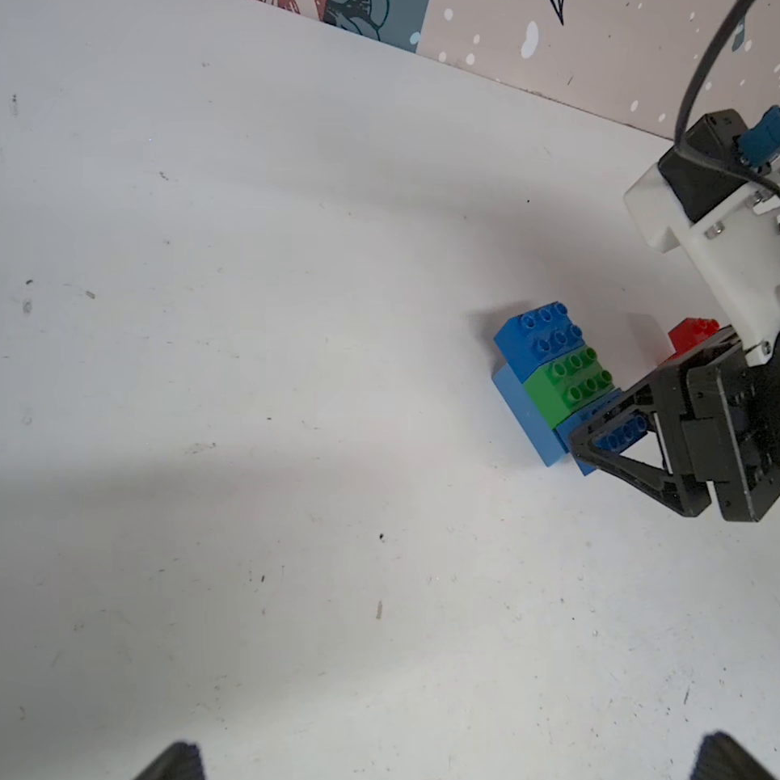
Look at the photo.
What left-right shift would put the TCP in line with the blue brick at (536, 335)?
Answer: 55 mm right.
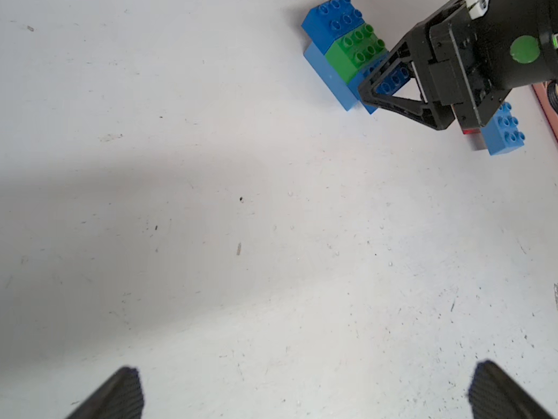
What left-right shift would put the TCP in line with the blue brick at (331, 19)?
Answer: 24 mm right.
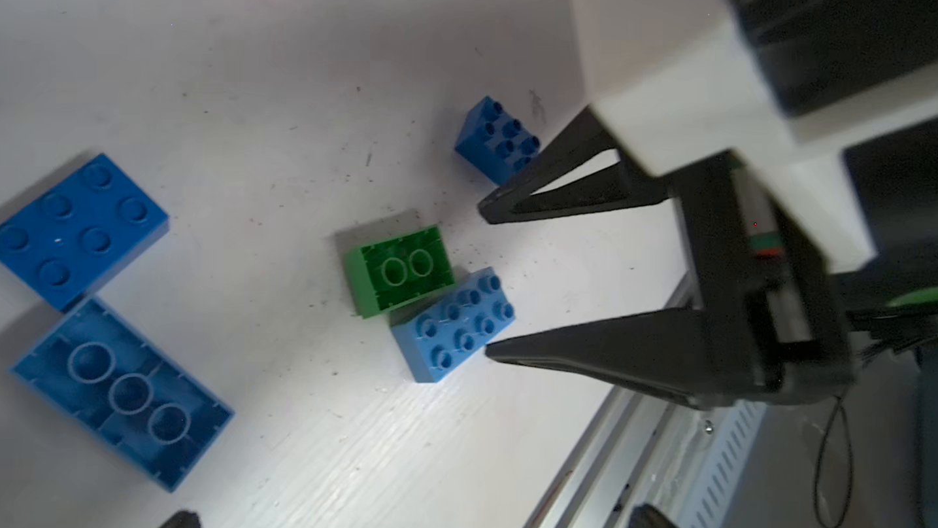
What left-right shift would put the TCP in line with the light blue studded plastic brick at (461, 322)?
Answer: 27 mm right.
